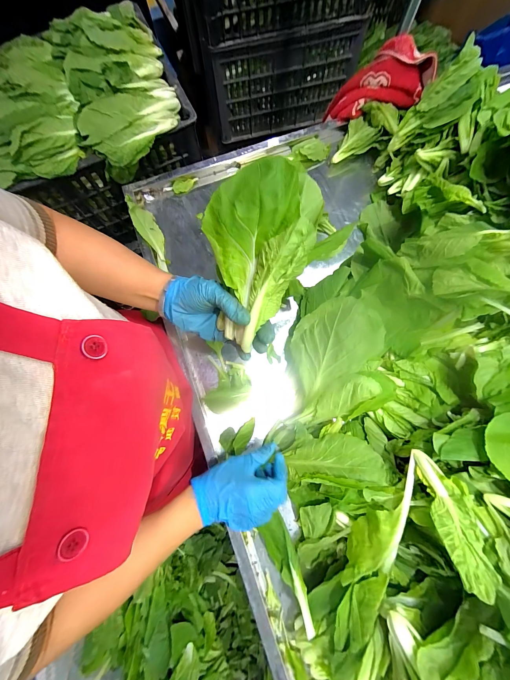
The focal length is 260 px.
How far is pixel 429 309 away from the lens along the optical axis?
388mm

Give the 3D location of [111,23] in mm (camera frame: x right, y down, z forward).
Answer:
(-287, -635, 521)

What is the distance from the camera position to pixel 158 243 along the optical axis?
1.624 ft

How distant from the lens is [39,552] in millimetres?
167

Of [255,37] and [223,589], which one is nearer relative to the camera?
[223,589]

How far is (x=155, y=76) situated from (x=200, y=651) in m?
1.222

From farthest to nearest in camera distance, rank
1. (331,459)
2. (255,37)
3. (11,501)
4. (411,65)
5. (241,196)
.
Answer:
(255,37) → (411,65) → (331,459) → (241,196) → (11,501)

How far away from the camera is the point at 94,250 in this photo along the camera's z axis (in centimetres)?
31.5

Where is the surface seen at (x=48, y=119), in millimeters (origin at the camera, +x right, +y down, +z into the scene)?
(-382, -407, 479)

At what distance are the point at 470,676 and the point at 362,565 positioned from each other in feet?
0.395

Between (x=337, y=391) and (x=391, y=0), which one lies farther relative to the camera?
(x=391, y=0)

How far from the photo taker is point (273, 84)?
0.892 meters

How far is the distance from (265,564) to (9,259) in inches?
19.58

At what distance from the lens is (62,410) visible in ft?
0.596

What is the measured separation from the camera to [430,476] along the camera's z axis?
33.0 cm

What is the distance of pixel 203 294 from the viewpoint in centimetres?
28.3

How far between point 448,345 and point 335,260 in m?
0.239

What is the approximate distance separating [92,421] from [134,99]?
1.964 feet

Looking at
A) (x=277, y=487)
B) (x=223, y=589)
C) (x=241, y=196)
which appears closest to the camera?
(x=241, y=196)

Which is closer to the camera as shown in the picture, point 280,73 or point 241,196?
point 241,196

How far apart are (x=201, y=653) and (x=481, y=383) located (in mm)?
795

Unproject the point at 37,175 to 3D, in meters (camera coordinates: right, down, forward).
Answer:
(-0.393, -0.298, 0.469)

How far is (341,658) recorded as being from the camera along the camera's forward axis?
1.064ft
